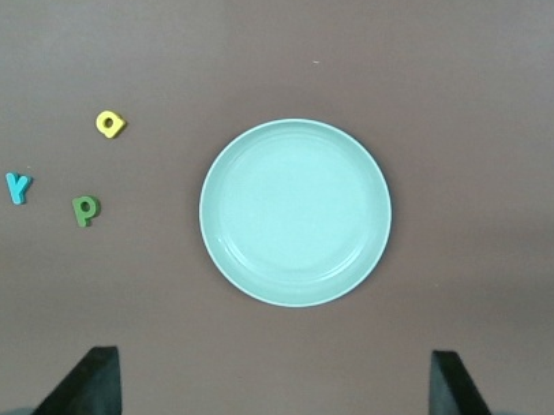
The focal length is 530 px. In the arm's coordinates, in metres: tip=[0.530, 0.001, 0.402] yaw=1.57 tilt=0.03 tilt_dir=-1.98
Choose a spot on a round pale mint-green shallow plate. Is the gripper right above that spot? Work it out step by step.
Round pale mint-green shallow plate: pixel (294, 205)
Spot straight below the gripper: (312, 187)
Gap right in the image ≈ -0.020 m
Gap up in the image ≈ -0.019 m
Image right, in the arm's axes = (cos(yaw), sin(yaw)) = (cos(1.57), sin(1.57)) = (0.001, 1.000)
Image up, in the arm's axes = (-sin(yaw), cos(yaw)) = (-1.000, 0.001)
Move = gap right × image right + gap up × image up = -0.020 × (0.001, 1.000) + (-0.019) × (-1.000, 0.001) = (0.019, -0.020) m
Goal = tip + move = (0.530, 0.001) + (0.019, -0.020) = (0.549, -0.019) m
Length of the move = √(0.019² + (-0.020)²) = 0.028 m
Lined up (within 0.02 m)? 0.028 ≥ 0.02, so no
